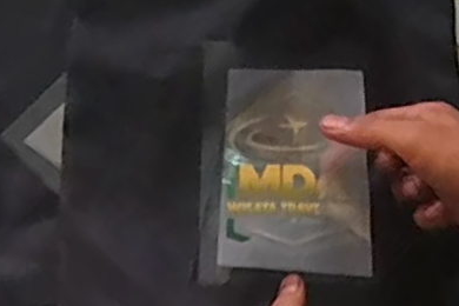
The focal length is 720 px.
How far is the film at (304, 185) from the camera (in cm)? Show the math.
Edges: (294, 70), (294, 272)
True span ≈ 12.9 cm
Span in pixels = 272 - 70 = 202 px
Depth = focal length * true span / span in pixels = 720 * 12.9 / 202 = 46.0 cm
